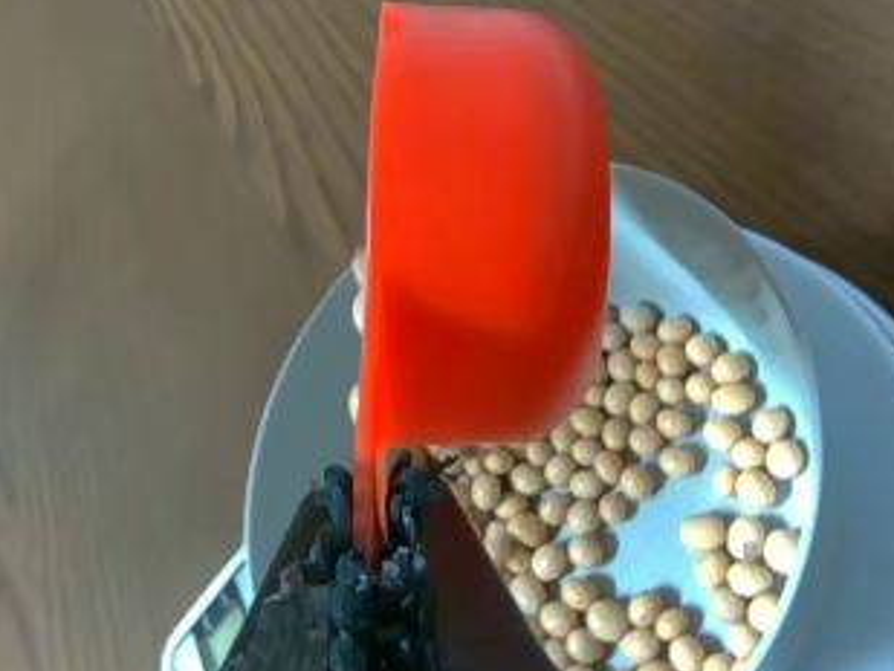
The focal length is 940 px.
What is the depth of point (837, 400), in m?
0.175
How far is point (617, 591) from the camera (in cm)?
18.3
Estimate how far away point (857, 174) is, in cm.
23.9
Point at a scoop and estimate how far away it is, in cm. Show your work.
Position in the image: (490, 143)
Edge pixels: (366, 282), (603, 294)
Apparent span = sqrt((603 - 366)**2 + (294 - 282)**2) = 237 px
Physical span ~ 2.5 cm
Depth = focal length * physical span / apparent span = 940 * 2.5 / 237 = 9.9 cm
